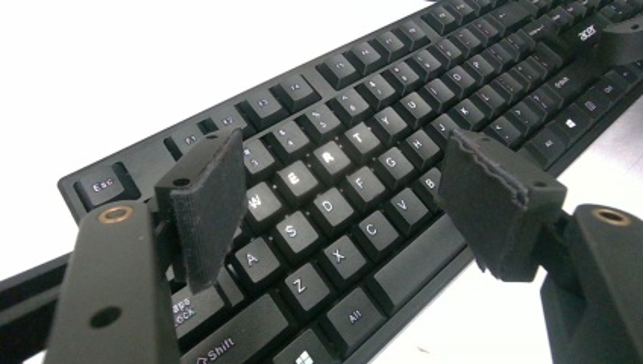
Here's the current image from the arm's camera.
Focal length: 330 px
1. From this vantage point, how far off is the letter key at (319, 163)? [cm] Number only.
14.7
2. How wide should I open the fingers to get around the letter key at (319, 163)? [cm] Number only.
1.5
